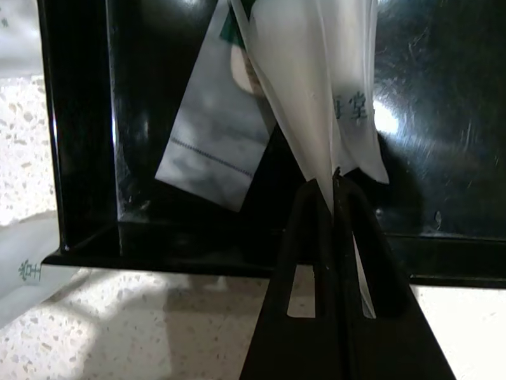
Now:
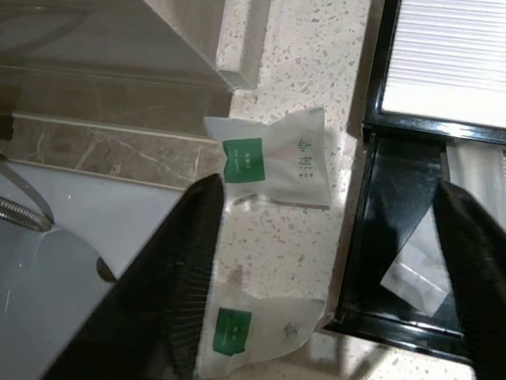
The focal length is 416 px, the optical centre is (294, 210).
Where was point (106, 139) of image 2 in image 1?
out of view
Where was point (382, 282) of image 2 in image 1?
[158, 174]
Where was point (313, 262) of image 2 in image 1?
hidden
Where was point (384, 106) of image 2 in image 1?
out of view
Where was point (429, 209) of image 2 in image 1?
[202, 49]
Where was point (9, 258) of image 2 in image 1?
out of view
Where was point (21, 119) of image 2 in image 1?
out of view
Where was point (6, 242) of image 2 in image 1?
out of view
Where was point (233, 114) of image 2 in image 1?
out of view
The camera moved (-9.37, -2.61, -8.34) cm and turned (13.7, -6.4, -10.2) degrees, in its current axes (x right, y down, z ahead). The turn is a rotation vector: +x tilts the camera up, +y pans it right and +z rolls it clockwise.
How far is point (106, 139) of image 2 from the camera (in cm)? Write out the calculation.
Match in image 1: out of view, so can't triangulate
Depth by eye ≈ 61.4 cm
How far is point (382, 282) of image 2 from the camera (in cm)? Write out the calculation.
Match in image 1: (158, 174)
Lens distortion: small
Without the rotation = (158, 174) rotated by (-13.7, 6.4, 10.2) degrees = (207, 254)
Disparity in x = 207 - 382 = -175 px
Pixels from centre = 207 - 294 = -87 px
Depth = (focal length × move right - pixels from centre × move ahead) / disparity = (416 × (-9.37) - (-87) × (-8.34)) / (-175) = (-3897.92 - 725.58) / (-175) = -4623.5 / (-175) = 26.4 cm
